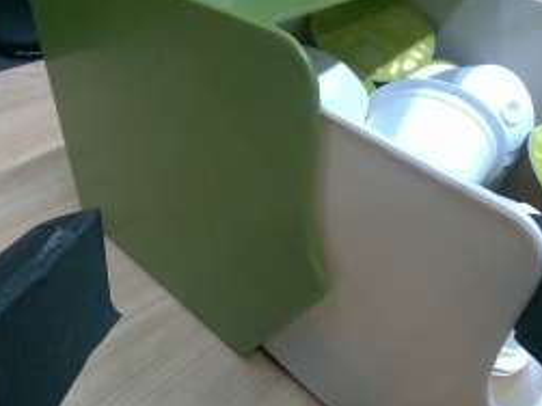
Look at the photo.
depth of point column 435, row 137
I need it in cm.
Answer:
16.1 cm.
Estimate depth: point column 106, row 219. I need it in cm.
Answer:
21.5 cm.
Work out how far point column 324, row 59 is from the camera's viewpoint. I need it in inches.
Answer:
6.7 in.
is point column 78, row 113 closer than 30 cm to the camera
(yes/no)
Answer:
Yes.
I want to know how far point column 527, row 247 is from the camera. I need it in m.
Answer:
0.075 m.
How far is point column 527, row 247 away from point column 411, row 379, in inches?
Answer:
2.0 in.
